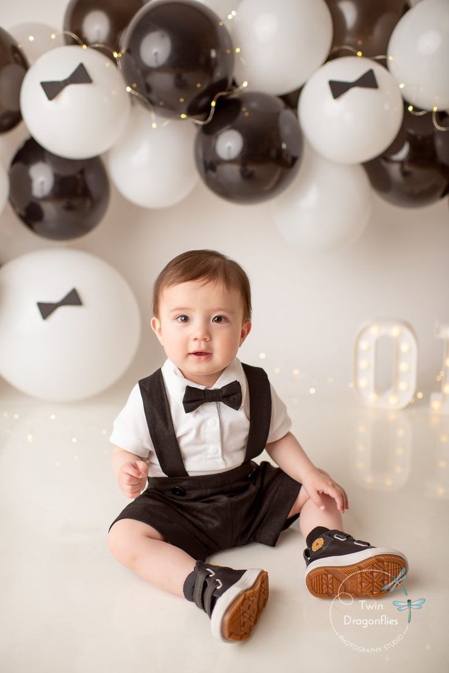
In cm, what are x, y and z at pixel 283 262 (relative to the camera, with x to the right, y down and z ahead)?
(20, -25, 229)

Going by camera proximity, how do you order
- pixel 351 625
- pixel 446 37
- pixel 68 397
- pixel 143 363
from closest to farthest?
pixel 351 625
pixel 446 37
pixel 68 397
pixel 143 363

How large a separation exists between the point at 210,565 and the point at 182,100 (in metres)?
1.06

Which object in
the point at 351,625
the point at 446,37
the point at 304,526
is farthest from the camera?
the point at 446,37

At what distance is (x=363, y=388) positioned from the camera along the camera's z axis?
6.76 feet

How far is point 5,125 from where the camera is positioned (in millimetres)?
1748

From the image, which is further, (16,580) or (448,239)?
(448,239)

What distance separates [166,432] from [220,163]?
73 cm

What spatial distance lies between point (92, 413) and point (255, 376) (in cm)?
83

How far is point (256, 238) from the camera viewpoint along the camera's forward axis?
227 centimetres

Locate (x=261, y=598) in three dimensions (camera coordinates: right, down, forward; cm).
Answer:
(6, 42, 108)

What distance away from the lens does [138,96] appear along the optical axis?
1.67 m

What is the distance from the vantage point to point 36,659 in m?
1.02

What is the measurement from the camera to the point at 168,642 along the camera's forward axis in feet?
3.43

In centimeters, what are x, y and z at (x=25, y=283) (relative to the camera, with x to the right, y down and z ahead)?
(-55, -15, 187)

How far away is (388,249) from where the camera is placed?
2.24m

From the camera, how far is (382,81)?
165 centimetres

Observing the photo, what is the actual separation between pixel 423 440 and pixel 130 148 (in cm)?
110

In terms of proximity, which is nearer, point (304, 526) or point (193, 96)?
point (304, 526)

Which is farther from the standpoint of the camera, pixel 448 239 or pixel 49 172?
pixel 448 239

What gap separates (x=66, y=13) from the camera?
1.81m

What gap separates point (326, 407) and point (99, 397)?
0.71m

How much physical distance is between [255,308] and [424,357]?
23.5 inches
